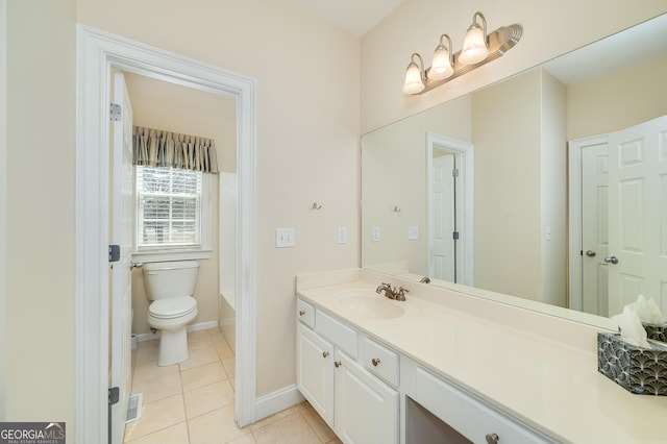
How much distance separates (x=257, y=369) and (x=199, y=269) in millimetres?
1791

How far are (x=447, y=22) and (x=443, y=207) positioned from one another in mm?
1044

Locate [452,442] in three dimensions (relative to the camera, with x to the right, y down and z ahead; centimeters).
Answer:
(52, 95, 111)

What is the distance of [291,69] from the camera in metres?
1.74

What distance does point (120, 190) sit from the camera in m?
1.31

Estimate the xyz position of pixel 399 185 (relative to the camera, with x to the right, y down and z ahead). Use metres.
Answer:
(0.49, -0.27, 1.89)

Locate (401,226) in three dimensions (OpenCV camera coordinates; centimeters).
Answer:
(50, 3, 187)

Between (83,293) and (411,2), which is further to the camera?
(411,2)

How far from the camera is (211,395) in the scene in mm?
1854

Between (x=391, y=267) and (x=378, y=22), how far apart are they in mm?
1806

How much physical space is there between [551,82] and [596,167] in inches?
16.1

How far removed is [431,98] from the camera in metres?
1.55

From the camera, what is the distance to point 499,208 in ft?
4.31

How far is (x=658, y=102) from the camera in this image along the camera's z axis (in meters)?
0.86

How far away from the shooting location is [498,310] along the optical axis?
120cm

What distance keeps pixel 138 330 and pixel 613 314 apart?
364 centimetres

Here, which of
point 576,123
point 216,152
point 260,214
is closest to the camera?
point 576,123

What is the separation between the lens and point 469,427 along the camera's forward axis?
759mm

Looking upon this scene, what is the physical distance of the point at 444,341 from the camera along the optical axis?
1.02 meters

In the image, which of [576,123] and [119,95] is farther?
[119,95]

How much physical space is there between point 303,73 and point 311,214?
0.99m

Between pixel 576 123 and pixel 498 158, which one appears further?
pixel 498 158

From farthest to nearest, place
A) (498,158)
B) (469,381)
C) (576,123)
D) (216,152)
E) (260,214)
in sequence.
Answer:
(216,152) → (260,214) → (498,158) → (576,123) → (469,381)
